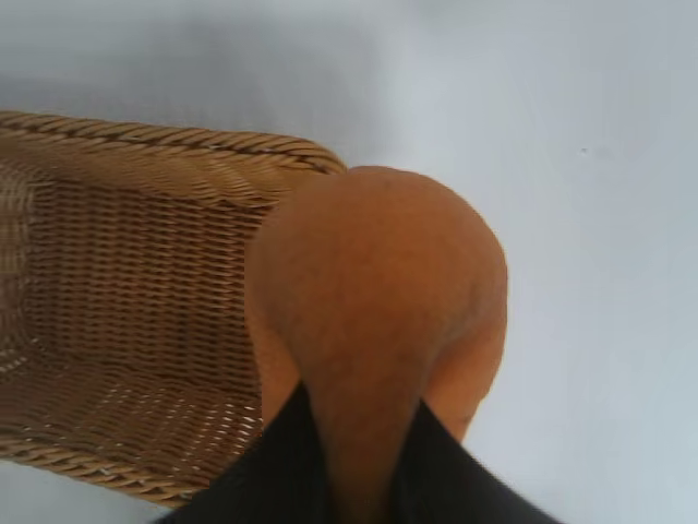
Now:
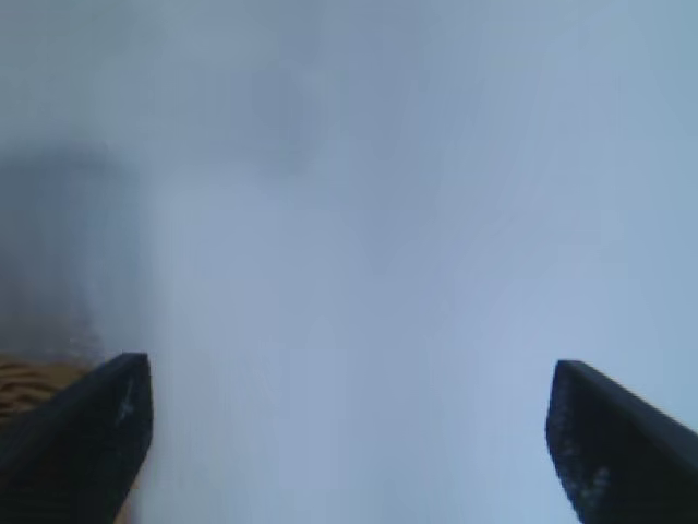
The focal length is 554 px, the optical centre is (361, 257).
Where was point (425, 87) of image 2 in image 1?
out of view
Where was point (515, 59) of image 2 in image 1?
out of view
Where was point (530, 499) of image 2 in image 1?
out of view
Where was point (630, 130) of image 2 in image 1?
out of view
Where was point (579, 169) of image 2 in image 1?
out of view
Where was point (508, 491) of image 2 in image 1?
out of view
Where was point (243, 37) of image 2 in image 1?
out of view
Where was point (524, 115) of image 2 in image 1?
out of view
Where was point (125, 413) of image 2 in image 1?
on the gripper
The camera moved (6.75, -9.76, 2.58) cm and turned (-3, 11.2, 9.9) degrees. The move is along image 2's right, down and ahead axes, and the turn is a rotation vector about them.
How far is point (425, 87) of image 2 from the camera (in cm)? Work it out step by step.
In image 1: out of view, so can't triangulate
Depth by eye ≈ 28.9 cm
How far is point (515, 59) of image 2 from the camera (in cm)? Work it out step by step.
In image 1: out of view, so can't triangulate
Depth by eye ≈ 28.9 cm
